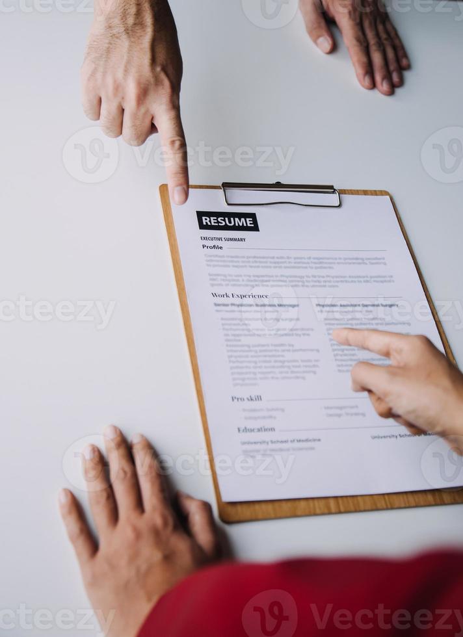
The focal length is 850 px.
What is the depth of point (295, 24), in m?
0.98
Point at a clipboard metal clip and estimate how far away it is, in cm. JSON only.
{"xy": [283, 189], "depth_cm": 81.8}
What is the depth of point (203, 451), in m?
0.68
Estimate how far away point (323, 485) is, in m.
0.67
